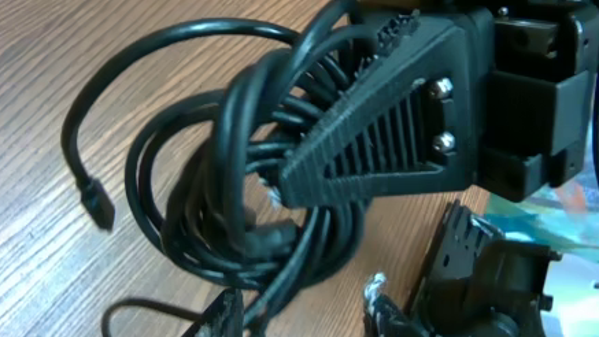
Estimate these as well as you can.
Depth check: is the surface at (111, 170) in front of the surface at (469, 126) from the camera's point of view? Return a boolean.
false
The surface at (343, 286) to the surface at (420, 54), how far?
382 mm
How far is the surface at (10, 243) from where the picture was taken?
370 mm
